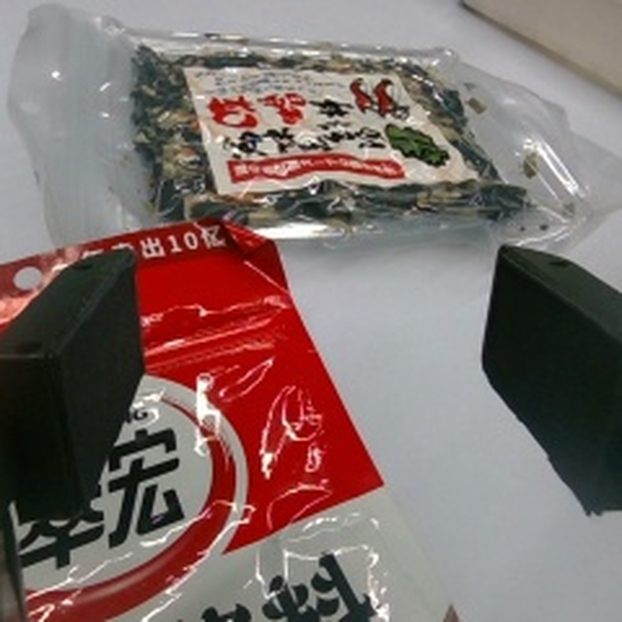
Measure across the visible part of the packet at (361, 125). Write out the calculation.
Physical span ≈ 26.7 cm
Edges: (16, 124), (566, 127)
Span in pixels = √((566 − 16)² + (127 − 124)²) = 550 px
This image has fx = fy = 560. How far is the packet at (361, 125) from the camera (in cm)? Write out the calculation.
Depth = focal length × physical span ÷ span in pixels = 560 × 26.7 ÷ 550 = 27.2 cm
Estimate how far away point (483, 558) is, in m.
0.159
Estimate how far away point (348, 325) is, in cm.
20.8
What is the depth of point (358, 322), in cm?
21.0
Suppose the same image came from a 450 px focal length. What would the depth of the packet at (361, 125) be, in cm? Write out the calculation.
Depth = focal length × physical span ÷ span in pixels = 450 × 26.7 ÷ 550 = 21.8 cm
